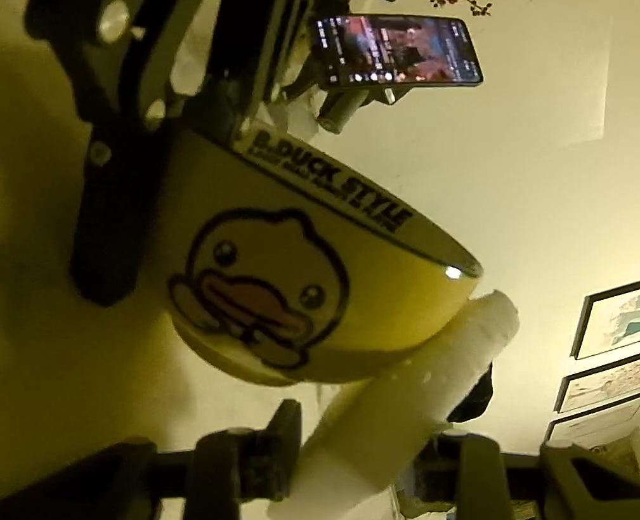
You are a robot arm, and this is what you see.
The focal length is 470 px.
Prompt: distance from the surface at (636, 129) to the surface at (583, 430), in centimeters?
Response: 268 centimetres

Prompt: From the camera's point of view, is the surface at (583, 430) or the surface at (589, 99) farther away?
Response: the surface at (583, 430)

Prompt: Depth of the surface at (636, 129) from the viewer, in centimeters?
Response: 103 centimetres

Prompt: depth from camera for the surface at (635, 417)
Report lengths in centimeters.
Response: 283 centimetres

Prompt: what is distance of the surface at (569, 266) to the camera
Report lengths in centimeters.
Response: 148 centimetres

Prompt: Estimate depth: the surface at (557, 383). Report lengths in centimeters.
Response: 224 centimetres

